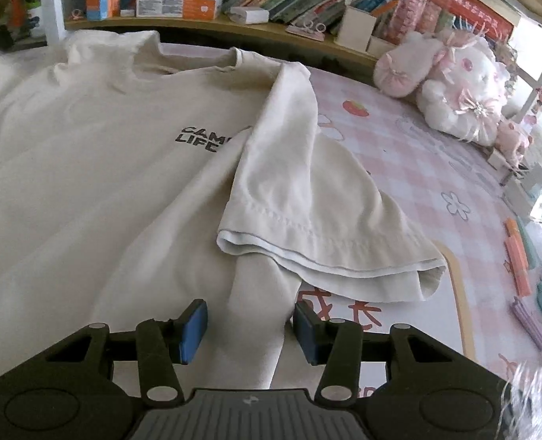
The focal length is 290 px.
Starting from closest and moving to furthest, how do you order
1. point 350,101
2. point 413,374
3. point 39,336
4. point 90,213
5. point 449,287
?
point 413,374
point 39,336
point 90,213
point 449,287
point 350,101

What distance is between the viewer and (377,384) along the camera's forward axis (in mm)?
153

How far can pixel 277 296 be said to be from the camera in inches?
5.76

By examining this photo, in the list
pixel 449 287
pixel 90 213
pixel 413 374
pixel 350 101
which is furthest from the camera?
pixel 350 101

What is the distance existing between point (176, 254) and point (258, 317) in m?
0.059

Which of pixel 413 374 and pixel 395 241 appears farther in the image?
pixel 395 241

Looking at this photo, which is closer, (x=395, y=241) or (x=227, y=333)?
(x=227, y=333)

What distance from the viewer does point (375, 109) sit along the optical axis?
373 mm

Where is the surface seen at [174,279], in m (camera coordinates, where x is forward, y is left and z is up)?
(0.151, 0.052, -0.032)

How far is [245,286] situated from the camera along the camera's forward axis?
147 mm

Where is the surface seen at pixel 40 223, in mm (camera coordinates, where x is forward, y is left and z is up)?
(154, 152, 0)

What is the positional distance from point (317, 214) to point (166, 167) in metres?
0.110

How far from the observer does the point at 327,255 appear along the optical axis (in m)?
0.162

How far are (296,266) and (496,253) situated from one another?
25.3cm

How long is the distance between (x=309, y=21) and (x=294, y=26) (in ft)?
0.093

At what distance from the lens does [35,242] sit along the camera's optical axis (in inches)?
5.68

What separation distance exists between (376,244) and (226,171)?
0.103 metres

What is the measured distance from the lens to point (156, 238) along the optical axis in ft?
0.519

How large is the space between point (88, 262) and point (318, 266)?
0.131 meters

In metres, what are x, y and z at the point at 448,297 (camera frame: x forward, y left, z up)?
(0.205, -0.146, -0.060)

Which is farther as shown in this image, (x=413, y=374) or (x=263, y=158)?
(x=263, y=158)

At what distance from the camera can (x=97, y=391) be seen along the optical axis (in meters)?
0.047

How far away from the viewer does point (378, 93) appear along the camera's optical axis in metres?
0.415
